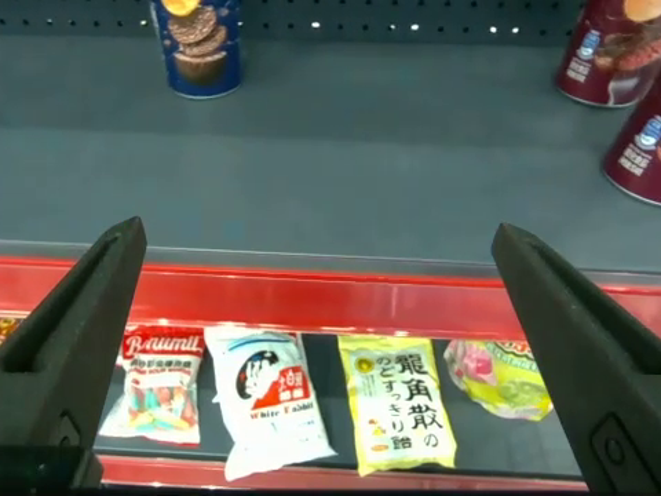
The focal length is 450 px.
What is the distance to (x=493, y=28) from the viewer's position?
0.444m

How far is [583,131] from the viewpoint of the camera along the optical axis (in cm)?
35.8

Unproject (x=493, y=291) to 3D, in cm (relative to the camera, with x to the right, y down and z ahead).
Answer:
(9.0, 2.4, 25.7)

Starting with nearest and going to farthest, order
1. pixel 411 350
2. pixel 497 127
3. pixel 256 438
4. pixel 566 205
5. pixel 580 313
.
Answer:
pixel 580 313 → pixel 566 205 → pixel 497 127 → pixel 256 438 → pixel 411 350

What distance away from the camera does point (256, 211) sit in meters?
0.272

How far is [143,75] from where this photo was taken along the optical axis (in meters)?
0.377

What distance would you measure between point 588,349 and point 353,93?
0.322 m

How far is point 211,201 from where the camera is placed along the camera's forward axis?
0.905 feet

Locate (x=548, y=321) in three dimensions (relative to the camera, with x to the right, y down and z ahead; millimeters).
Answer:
(49, 17, 105)

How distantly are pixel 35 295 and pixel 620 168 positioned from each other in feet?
1.242

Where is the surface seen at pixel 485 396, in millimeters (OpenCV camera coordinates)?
(194, 188, 583)

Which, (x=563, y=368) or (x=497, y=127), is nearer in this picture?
(x=563, y=368)

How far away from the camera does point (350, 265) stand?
0.252 m

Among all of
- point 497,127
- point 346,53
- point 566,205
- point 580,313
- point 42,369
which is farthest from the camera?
point 346,53

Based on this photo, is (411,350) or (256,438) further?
(411,350)

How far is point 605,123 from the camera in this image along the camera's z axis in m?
0.367

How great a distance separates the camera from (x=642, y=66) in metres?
0.363

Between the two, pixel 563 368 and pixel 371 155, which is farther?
pixel 371 155

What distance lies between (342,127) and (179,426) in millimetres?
406

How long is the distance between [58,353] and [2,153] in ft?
0.987

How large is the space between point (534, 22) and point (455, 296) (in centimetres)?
32.7

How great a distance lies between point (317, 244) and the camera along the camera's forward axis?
0.256 meters

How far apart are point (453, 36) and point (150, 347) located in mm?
502
